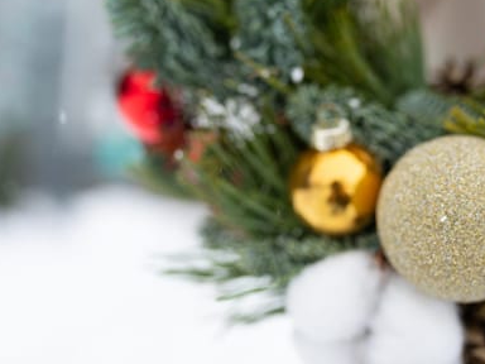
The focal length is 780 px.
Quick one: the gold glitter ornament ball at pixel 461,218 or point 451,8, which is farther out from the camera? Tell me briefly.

Point 451,8, I'd say.

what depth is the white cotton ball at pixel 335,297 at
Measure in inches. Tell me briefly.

Estimated at 10.8 in.

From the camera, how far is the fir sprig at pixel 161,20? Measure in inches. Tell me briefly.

Maybe 11.8 in.

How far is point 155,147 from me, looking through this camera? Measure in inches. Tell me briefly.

Its depth is about 14.9 in.

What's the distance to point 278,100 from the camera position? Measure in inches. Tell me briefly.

12.5 in from the camera.

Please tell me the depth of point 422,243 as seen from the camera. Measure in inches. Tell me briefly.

Around 9.9 in.

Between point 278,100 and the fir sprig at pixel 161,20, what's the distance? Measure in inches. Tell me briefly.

approx 2.2 in

